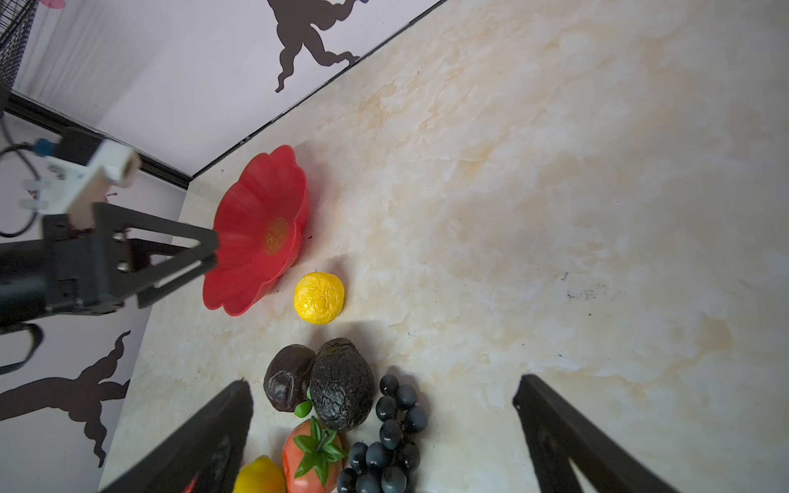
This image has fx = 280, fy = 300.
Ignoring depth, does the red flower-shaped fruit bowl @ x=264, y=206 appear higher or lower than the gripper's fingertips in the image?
higher
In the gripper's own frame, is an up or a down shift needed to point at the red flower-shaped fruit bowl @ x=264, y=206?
down
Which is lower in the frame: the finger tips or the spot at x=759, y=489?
the spot at x=759, y=489
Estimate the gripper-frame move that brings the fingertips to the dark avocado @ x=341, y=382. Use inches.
left 1.5 inches; down 5.0 inches; forward 4.0 inches
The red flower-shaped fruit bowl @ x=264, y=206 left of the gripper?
yes
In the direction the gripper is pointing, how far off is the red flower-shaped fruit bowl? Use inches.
14.2 inches
